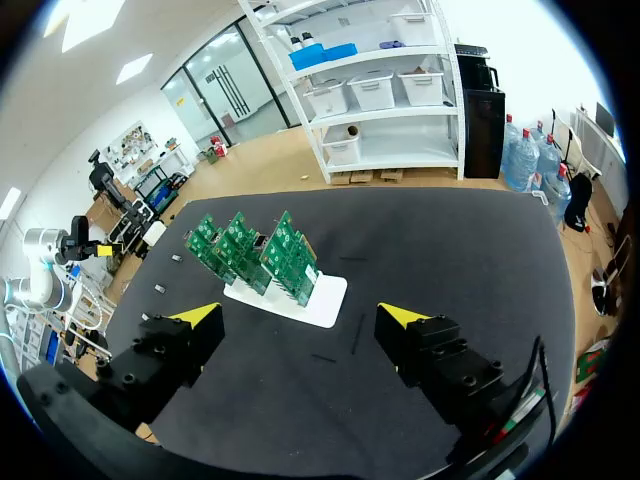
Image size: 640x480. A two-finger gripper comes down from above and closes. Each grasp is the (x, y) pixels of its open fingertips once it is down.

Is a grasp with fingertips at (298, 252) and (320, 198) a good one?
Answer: No

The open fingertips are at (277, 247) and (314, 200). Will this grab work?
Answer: No

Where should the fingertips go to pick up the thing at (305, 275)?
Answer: [[265, 283], [297, 221]]

